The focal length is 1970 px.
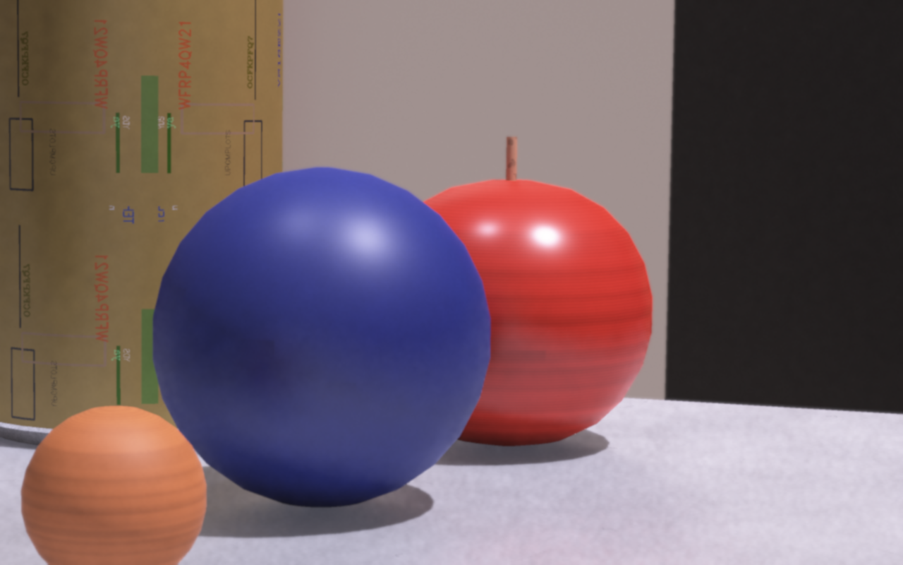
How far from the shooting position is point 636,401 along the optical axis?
1.729ft

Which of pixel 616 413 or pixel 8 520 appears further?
pixel 616 413

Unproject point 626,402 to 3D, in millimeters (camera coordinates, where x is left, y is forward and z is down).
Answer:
(-47, 526, 32)

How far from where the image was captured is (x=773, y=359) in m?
5.452

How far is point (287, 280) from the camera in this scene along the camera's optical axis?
1.172ft

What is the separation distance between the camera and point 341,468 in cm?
36.6

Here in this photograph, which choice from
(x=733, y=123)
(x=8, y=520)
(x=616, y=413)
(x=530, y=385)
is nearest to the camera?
(x=8, y=520)

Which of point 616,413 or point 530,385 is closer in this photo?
point 530,385

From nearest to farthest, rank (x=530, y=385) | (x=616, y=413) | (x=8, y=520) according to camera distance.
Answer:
(x=8, y=520), (x=530, y=385), (x=616, y=413)

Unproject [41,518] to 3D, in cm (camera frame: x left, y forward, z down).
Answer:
(6.5, 31.1, 3.7)

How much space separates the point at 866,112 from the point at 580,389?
477.0cm

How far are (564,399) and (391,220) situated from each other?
8.5cm

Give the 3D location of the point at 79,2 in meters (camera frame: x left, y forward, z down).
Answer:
(0.082, 0.433, -0.062)

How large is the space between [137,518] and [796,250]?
5.135m

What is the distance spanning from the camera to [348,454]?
363 millimetres

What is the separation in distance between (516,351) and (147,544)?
13.4 cm

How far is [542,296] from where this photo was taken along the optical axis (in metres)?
0.427

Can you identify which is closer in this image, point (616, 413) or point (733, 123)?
point (616, 413)

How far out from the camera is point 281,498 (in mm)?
377

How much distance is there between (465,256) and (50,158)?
11.1 centimetres

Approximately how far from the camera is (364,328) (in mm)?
357

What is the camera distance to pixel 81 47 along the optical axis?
0.434 metres

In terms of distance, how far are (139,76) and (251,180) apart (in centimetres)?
3.7
